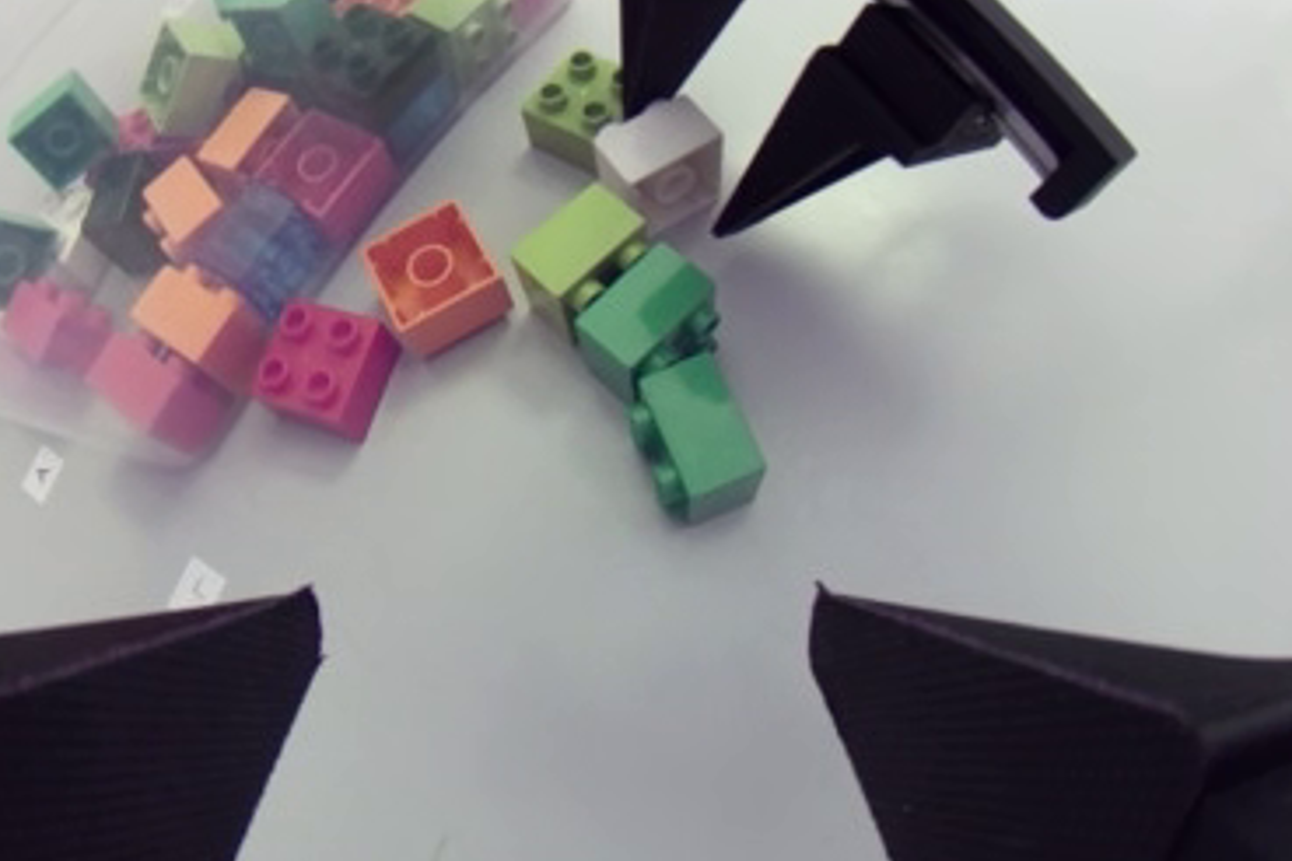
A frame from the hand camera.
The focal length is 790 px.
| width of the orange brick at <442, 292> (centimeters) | 3.2 |
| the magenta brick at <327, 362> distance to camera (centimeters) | 21.4 |
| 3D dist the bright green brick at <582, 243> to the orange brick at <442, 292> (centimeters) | 4.3 |
